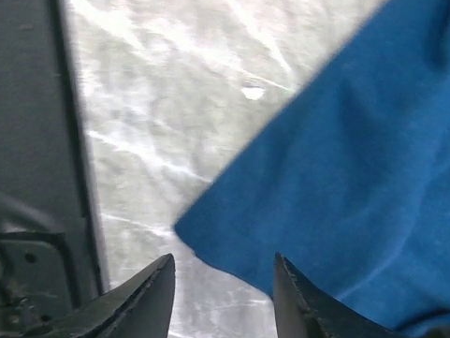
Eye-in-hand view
If the arm carries something sideways from the blue hem near [379, 182] to the marble near [163, 98], which direction does it move across the picture, right or left?
Left.
Suppose the blue hem near [379, 182] gets carried past the marble near [163, 98] to its far side. Would it go left or right across the image?
Left.
